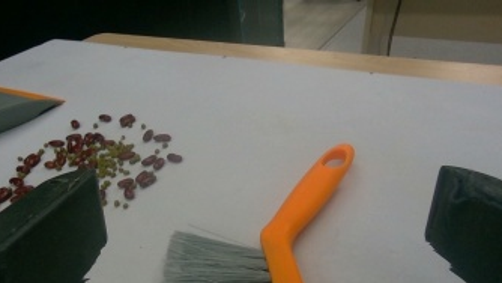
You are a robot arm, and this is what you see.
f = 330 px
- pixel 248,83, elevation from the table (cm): 0.0
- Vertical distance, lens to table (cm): 17.0
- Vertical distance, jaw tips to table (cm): 9.1
